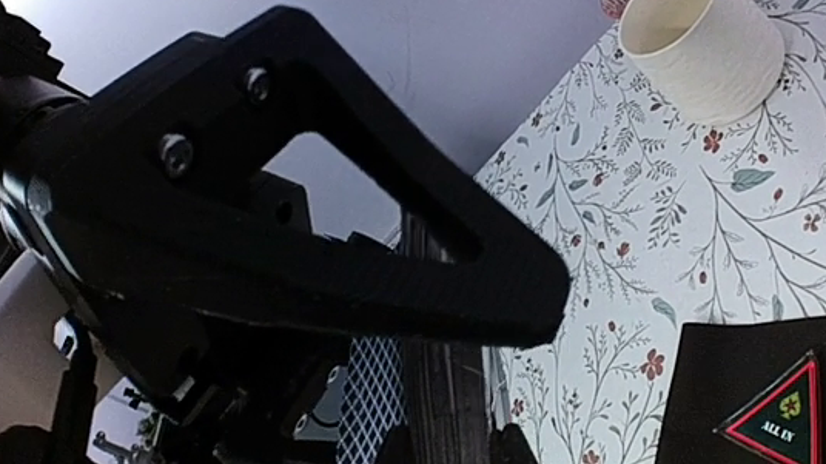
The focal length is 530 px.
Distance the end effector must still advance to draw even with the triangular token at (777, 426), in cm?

7.4 centimetres

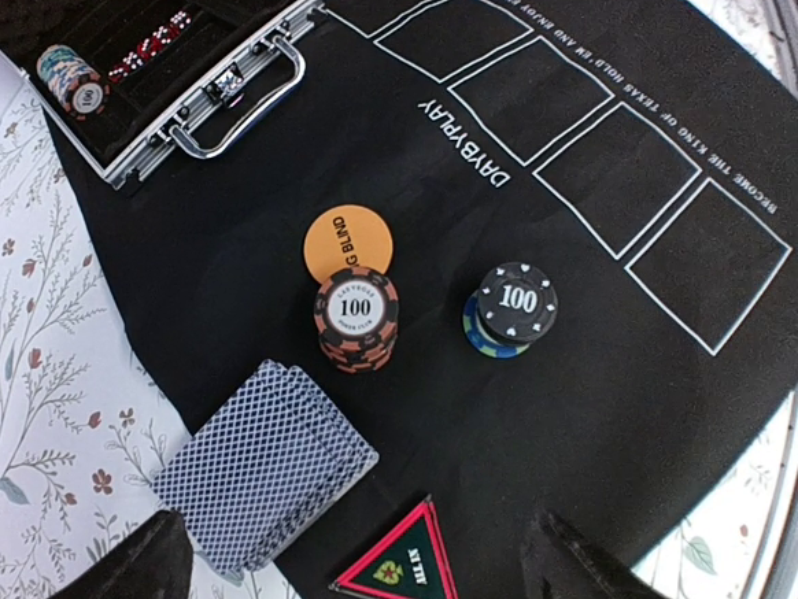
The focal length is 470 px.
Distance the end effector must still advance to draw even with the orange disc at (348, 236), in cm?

18.2 centimetres

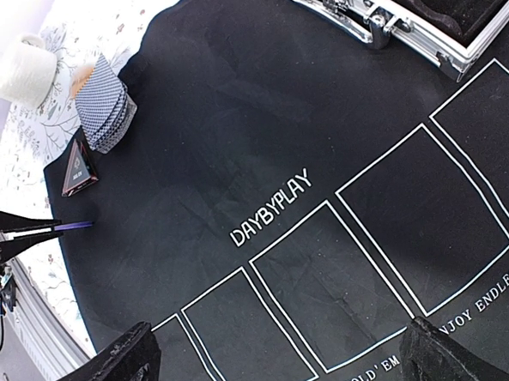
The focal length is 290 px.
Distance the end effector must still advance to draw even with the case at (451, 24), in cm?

8.0 centimetres

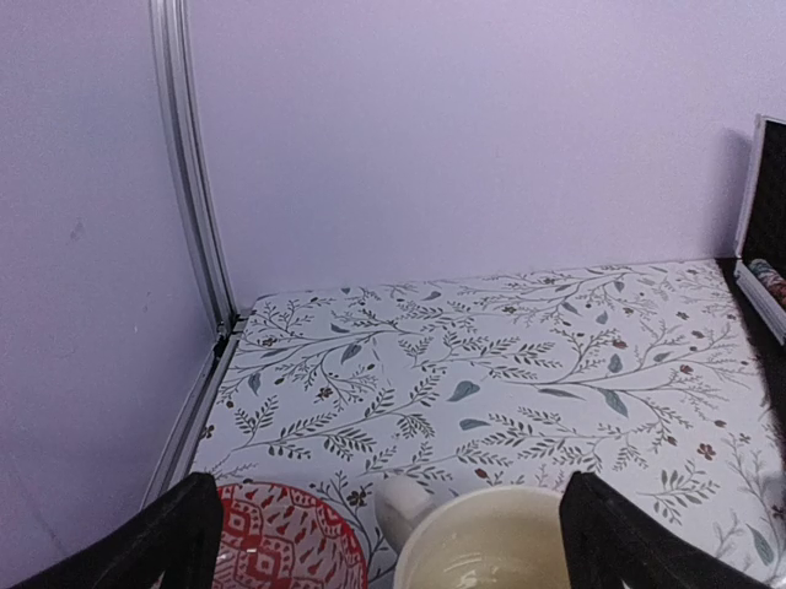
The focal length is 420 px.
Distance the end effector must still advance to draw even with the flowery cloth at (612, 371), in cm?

21.3 centimetres

